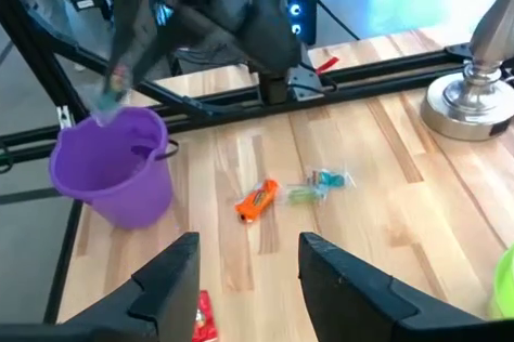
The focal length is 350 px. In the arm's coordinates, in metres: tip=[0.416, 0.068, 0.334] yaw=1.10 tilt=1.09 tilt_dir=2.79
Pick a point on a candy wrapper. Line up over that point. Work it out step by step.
Candy wrapper: at (203, 336)
Spot straight below the gripper: below the image
Error right in the image ≈ -0.108 m
Error up in the image ≈ 0.091 m
Image right, in the arm's axes = (cos(yaw), sin(yaw)) = (cos(1.10), sin(1.10)) = (0.454, 0.891)
Image up, in the arm's axes = (-sin(yaw), cos(yaw)) = (-0.891, 0.454)
Move = error right × image right + error up × image up = -0.108 × (0.454, 0.891) + 0.091 × (-0.891, 0.454) = (-0.130, -0.055) m
Goal = tip + move = (0.416, 0.068) + (-0.130, -0.055) = (0.286, 0.013) m
Length of the move = √((-0.130)² + (-0.055)²) = 0.141 m
Lined up already (within 0.02 m)? 0.141 ≥ 0.02, so no
